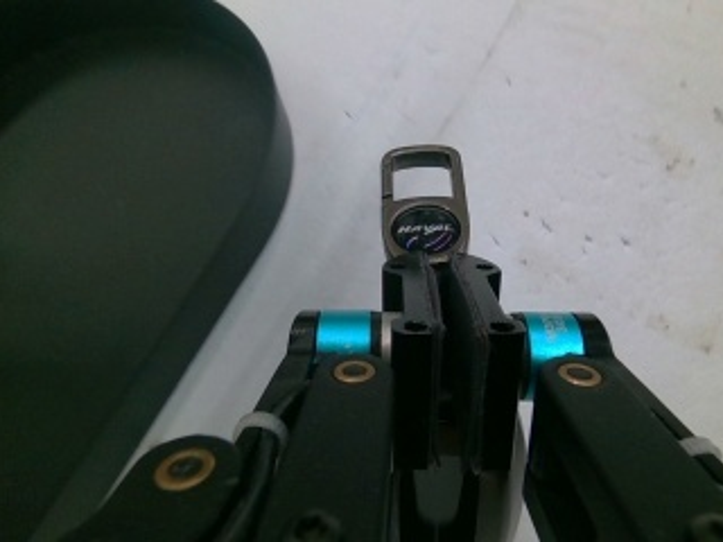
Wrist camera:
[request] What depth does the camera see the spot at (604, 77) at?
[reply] About 0.206 m.
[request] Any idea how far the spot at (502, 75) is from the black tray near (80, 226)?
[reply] About 0.187 m.
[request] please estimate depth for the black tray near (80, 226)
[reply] About 0.201 m.
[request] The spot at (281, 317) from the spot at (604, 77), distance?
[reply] About 0.170 m.
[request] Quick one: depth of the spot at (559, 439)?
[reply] About 0.064 m.
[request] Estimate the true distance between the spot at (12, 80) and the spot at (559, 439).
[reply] About 0.266 m.
